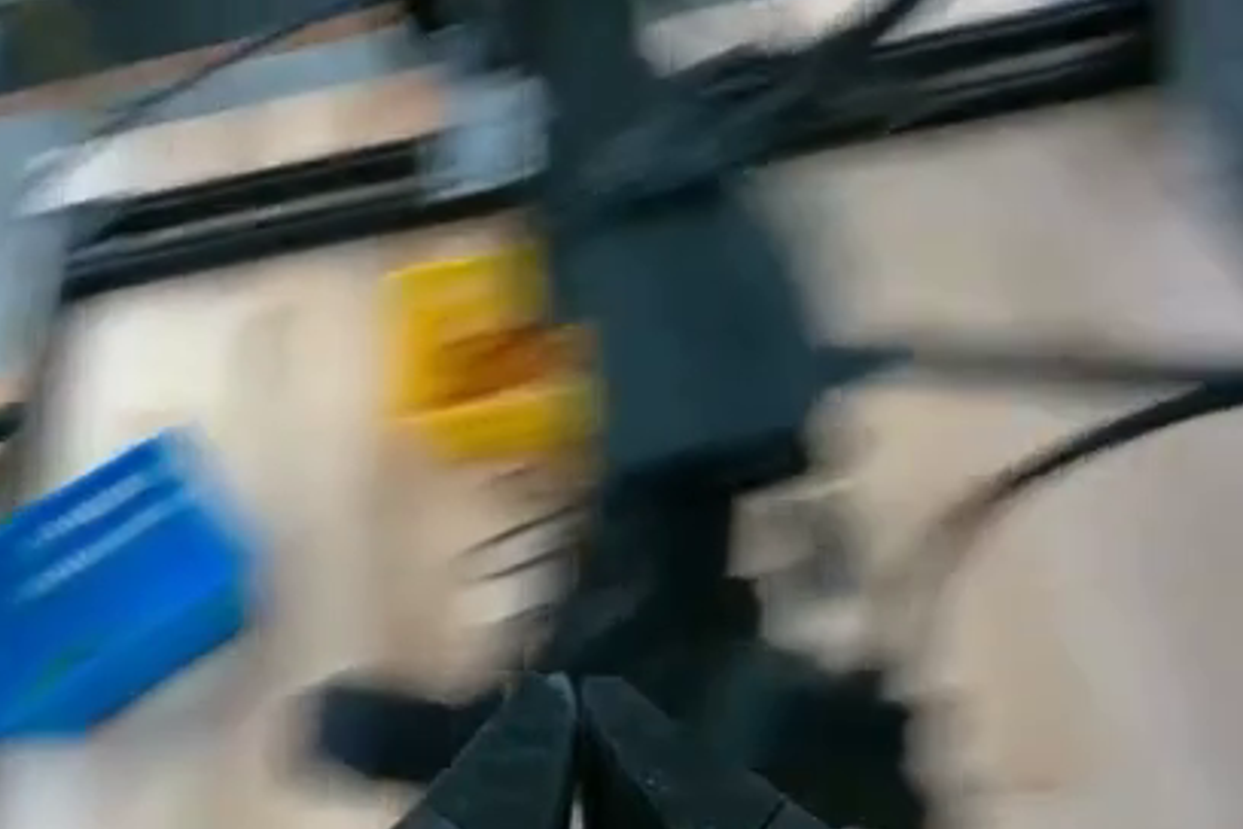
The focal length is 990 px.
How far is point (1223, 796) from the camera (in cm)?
40.2
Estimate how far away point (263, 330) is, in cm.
64.4
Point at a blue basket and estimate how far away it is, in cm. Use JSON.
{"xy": [99, 592], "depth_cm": 55.5}
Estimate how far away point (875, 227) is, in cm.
59.7
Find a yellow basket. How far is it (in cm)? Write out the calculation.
Position in the image: (464, 303)
Opposite edges: (473, 256), (498, 459)
Apparent size = √((498 - 473)² + (459 - 256)²) = 205 px
True size ≈ 12.2 cm
Depth = focal length × true size / apparent size = 990 × 12.2 / 205 = 58.9 cm
